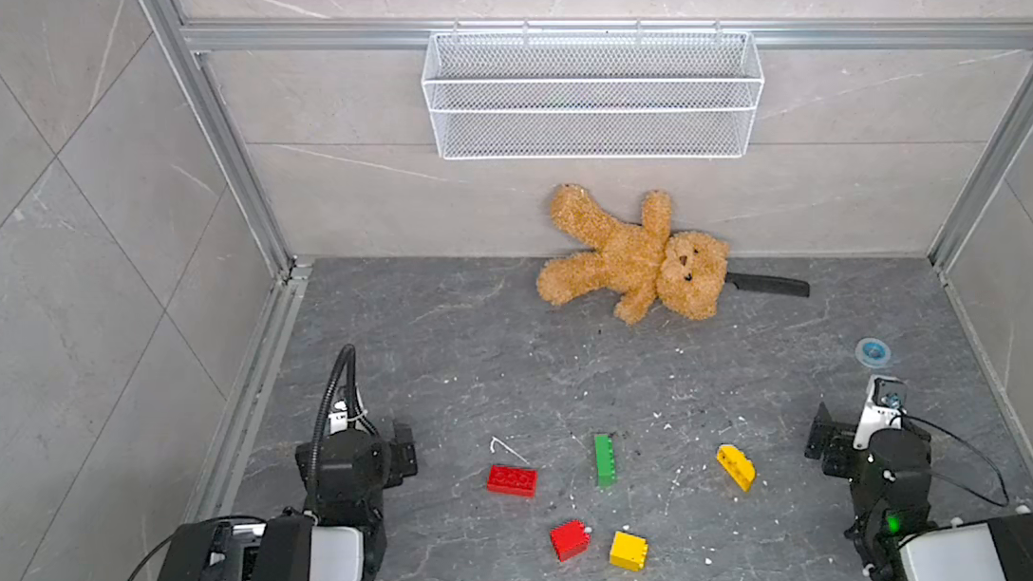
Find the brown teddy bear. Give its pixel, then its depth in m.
(646, 262), 1.134 m
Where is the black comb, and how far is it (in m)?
(774, 285), 1.196 m
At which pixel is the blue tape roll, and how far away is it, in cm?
(873, 353), 110.3 cm
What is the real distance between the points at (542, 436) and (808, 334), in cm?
47.0
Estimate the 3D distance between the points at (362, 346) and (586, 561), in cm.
50.2
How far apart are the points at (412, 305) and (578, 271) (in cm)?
29.2
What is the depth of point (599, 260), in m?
1.15
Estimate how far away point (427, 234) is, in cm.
123.7
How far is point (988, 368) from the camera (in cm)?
114.9
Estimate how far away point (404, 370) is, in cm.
108.2
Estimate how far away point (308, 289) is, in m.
1.20
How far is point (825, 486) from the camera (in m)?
0.96
